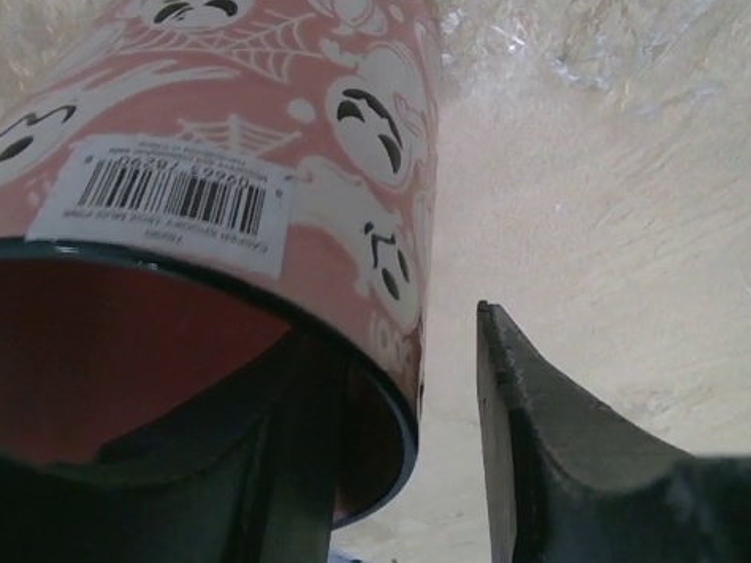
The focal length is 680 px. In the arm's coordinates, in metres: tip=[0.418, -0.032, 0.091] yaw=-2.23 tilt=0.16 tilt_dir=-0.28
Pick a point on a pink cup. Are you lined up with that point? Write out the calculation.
Pink cup: at (244, 132)
Spot straight below the gripper: (412, 312)
Gap right in the image ≈ -0.023 m
Gap up in the image ≈ 0.056 m
Image right, in the arm's axes = (cos(yaw), sin(yaw)) = (cos(-2.23), sin(-2.23)) = (-0.612, -0.790)
Image up, in the arm's axes = (-sin(yaw), cos(yaw)) = (0.790, -0.612)
Move = gap right × image right + gap up × image up = -0.023 × (-0.612, -0.790) + 0.056 × (0.790, -0.612) = (0.058, -0.016) m
Target = tip + move = (0.418, -0.032) + (0.058, -0.016) = (0.476, -0.048) m
Length of the move = √(0.058² + (-0.016)²) = 0.060 m
Lined up (within 0.02 m)? 0.060 ≥ 0.02, so no
